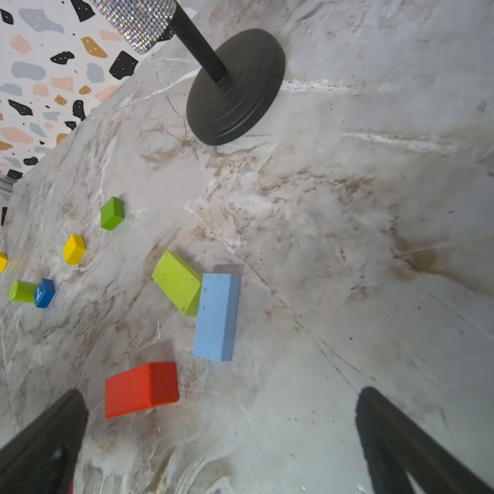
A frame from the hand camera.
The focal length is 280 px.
To align with the gripper, the lime green wooden block at (176,278) must be shifted in the image frame to the right.
Shifting the light blue brick at (215,328) onto where the lime green wooden block at (176,278) is means going, along the camera's axes, 0.035 meters left, 0.030 meters up and 0.039 meters forward.
